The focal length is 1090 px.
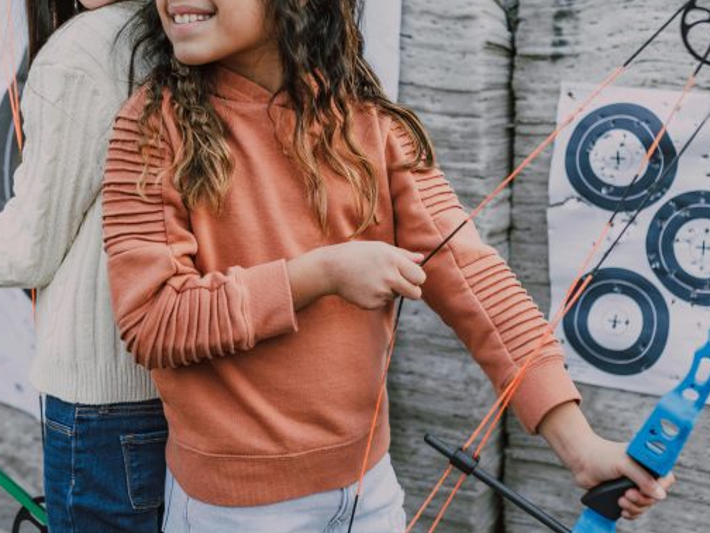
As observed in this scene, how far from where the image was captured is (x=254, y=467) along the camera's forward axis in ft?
3.97

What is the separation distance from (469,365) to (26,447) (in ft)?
3.43

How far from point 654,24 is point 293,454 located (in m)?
0.85

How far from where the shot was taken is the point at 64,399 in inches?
53.1

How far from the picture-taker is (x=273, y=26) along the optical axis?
1.18 meters

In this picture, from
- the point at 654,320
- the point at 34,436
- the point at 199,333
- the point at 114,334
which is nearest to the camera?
the point at 199,333

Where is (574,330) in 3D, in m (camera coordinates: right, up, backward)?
(0.35, -0.10, -1.76)

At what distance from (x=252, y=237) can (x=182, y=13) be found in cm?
26

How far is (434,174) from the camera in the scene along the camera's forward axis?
1.31 meters

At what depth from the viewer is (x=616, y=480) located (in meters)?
1.15

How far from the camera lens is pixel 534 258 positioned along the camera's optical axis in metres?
1.80

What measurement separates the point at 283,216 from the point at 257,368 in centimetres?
17

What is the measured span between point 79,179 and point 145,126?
148mm

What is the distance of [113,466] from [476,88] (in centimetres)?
79

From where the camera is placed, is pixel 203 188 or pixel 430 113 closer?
pixel 203 188

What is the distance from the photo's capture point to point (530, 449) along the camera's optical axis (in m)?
1.89

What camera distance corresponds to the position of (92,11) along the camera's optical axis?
1303mm

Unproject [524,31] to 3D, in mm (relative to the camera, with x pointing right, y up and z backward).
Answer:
(269, 374, -1728)

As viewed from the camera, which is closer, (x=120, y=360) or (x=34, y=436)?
(x=120, y=360)

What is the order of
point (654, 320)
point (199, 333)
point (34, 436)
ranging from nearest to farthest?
1. point (199, 333)
2. point (654, 320)
3. point (34, 436)

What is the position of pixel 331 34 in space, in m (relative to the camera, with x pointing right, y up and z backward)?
(-0.03, 0.26, -1.22)

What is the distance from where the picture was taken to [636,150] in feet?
5.44

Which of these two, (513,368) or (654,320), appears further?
(654,320)
